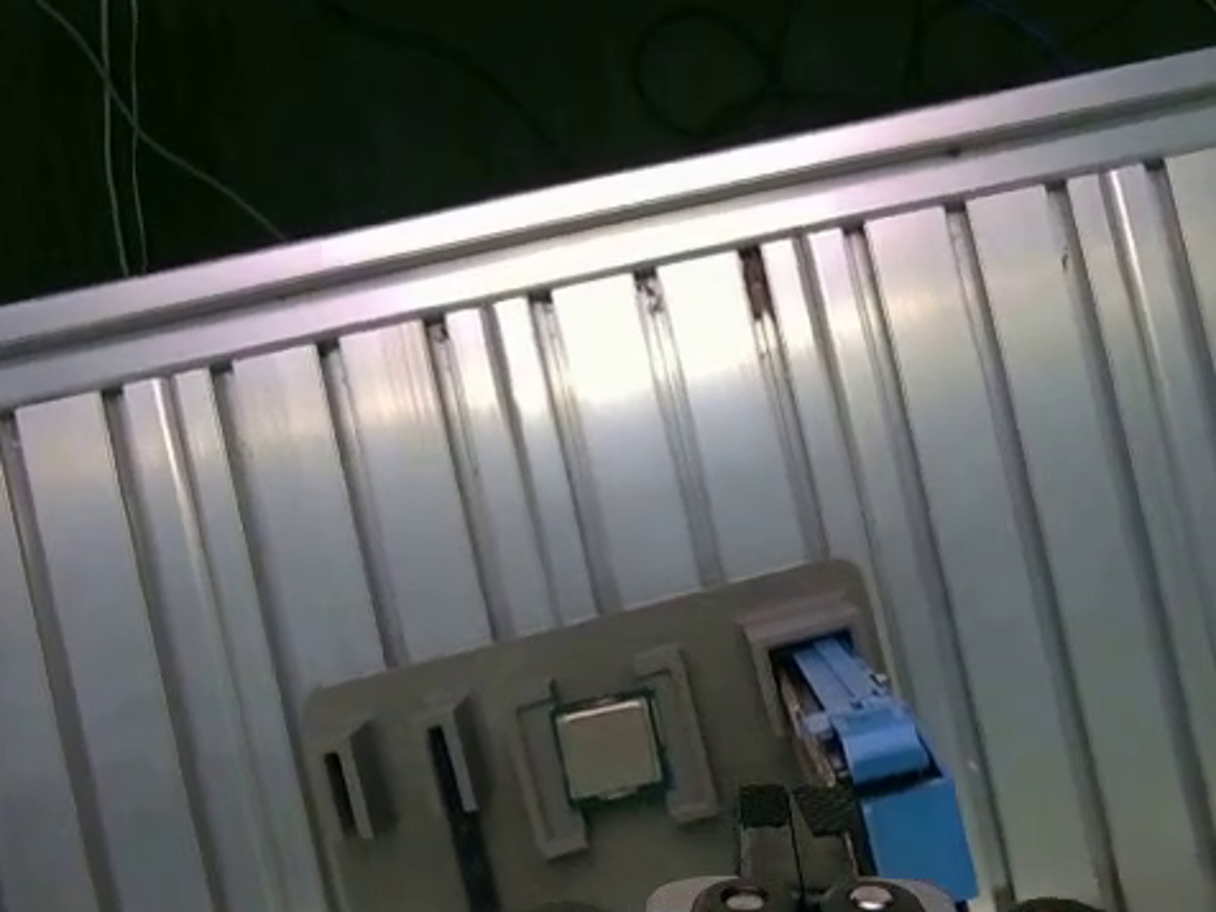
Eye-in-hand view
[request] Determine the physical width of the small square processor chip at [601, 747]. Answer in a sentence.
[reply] To grasp the small square processor chip at [601, 747], the gripper must open about 34 mm.
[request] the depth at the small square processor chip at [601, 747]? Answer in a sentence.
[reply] Relative to the camera, the small square processor chip at [601, 747] sits at a depth of 352 mm.
